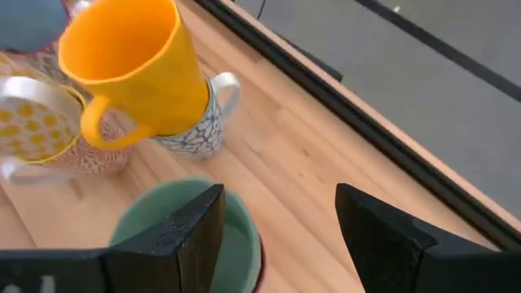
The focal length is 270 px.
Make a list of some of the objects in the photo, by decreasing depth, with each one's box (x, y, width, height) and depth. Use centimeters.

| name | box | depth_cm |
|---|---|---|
| black and white patterned mug | [152, 72, 88, 87] | 28.4 |
| yellow polka dot mug | [0, 77, 130, 108] | 23.3 |
| yellow mug | [59, 0, 150, 150] | 23.1 |

